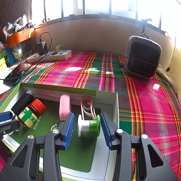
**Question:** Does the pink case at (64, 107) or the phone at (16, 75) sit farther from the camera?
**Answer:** the phone

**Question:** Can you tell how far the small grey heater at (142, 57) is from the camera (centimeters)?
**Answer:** 20.7 centimeters

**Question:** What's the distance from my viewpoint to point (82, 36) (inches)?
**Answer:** 16.0 inches

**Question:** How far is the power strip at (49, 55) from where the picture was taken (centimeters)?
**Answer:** 34.2 centimeters

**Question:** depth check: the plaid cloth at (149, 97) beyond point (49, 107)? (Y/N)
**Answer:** Y

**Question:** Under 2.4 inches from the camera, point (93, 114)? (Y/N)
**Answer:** N

